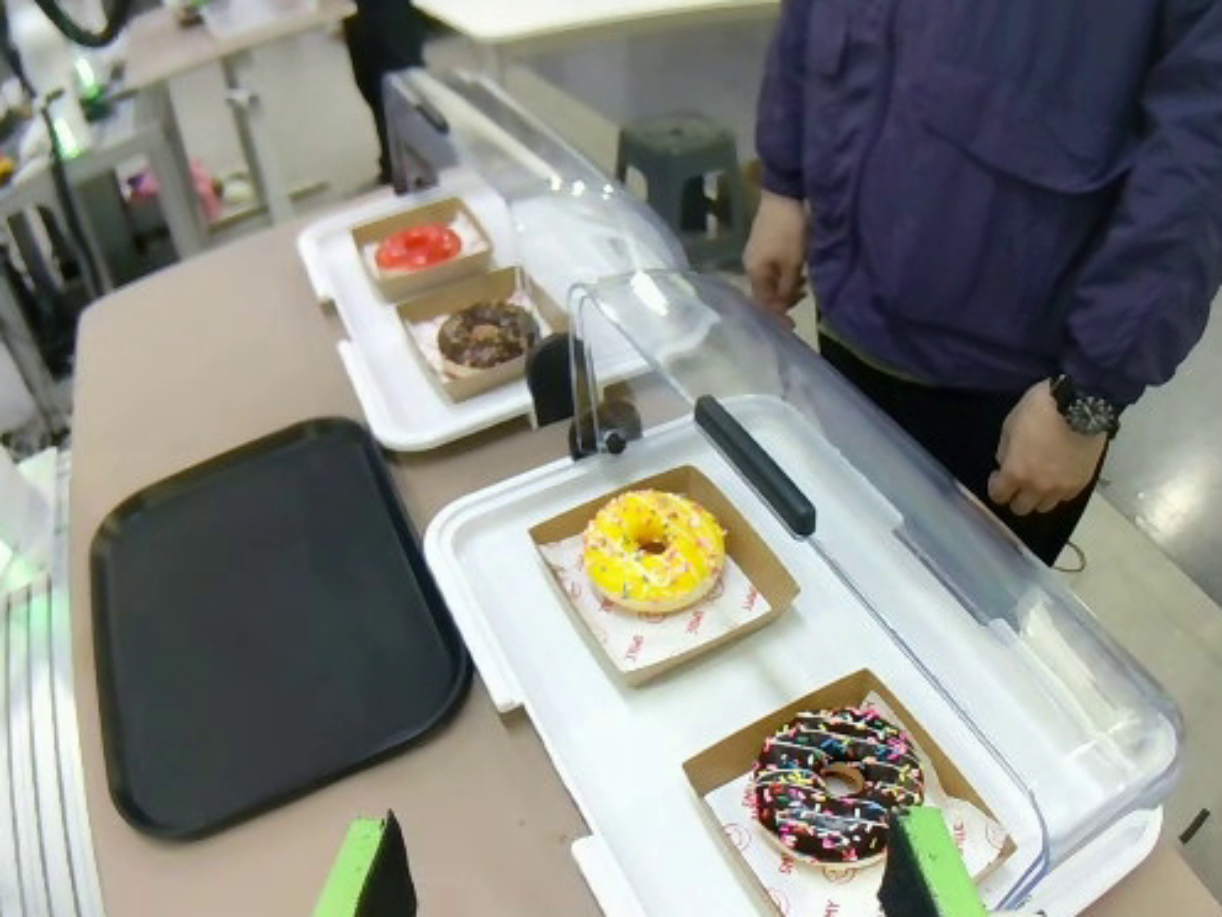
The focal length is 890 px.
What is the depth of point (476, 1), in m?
1.378
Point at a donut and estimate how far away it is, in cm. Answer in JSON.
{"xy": [819, 827], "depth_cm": 45.3}
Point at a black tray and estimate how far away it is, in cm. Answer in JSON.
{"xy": [277, 644], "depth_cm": 57.2}
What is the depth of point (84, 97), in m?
1.626
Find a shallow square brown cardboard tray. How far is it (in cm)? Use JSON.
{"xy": [747, 550], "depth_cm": 59.5}
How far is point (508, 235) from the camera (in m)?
0.929
